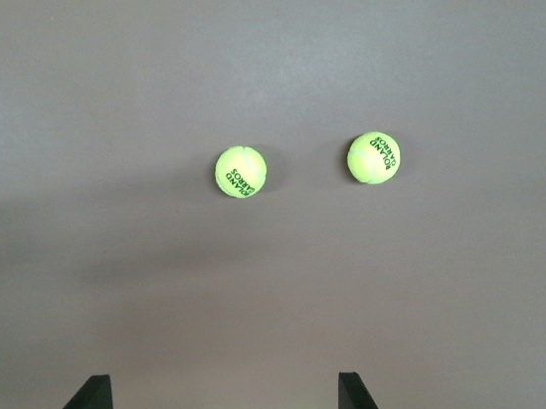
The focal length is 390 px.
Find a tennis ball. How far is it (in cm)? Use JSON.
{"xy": [241, 168], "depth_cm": 48.9}
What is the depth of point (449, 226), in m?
0.583
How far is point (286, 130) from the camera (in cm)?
53.5
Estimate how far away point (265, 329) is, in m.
0.630
